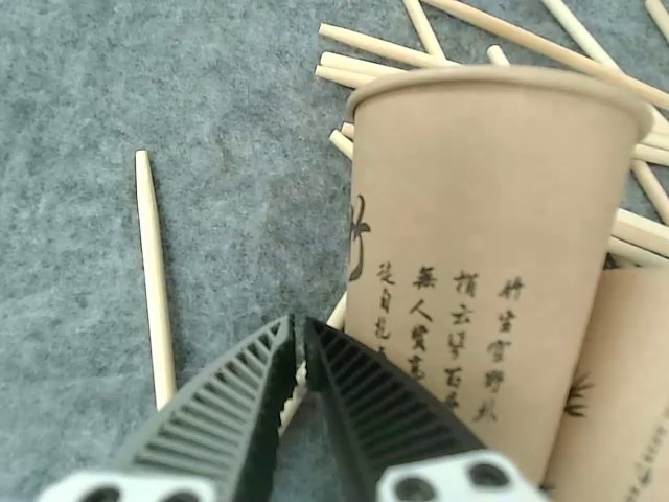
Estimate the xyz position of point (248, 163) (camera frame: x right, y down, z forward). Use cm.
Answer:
(-2.7, -2.9, 17.1)

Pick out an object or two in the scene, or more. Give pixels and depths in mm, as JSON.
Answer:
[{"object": "stray stick", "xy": [155, 272], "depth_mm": 160}]

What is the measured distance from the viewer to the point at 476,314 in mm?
102

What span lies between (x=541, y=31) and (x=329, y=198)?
10.7 centimetres

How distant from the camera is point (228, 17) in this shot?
6.92 inches

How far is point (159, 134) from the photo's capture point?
16.8 centimetres

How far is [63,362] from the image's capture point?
15.6 centimetres

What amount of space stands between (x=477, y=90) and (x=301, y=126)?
8.8 centimetres

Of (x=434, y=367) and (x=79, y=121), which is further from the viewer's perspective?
(x=79, y=121)

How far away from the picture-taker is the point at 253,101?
0.174m

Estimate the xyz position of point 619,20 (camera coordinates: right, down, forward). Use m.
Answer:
(0.117, -0.089, 0.187)

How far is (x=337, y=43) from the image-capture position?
181 millimetres

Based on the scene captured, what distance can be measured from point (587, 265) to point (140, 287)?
0.436 feet

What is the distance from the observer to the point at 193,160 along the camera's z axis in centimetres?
16.9

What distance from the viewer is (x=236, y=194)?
169 mm

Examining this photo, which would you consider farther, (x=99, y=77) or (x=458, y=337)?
(x=99, y=77)

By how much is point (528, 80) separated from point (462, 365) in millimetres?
61

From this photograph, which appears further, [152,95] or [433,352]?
[152,95]
